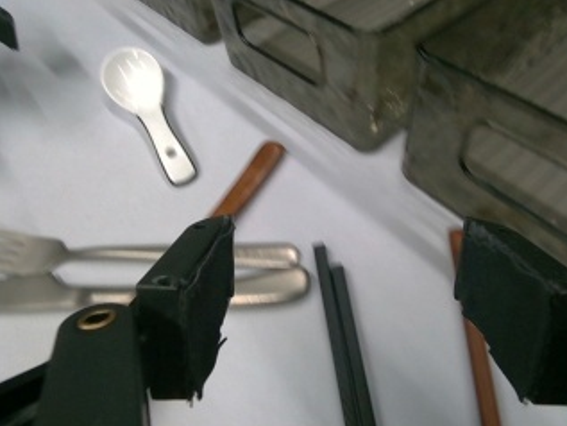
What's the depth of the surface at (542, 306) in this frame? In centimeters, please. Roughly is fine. Somewhere near 6 cm.
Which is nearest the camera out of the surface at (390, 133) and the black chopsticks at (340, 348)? Going with the black chopsticks at (340, 348).
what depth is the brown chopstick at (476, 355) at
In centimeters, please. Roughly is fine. Its depth is about 15 cm.
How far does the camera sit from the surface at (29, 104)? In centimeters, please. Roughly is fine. The camera is 32 cm from the surface at (29, 104).
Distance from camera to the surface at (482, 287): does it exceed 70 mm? Yes.
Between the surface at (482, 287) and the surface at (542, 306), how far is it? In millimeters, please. They're about 21 mm apart.
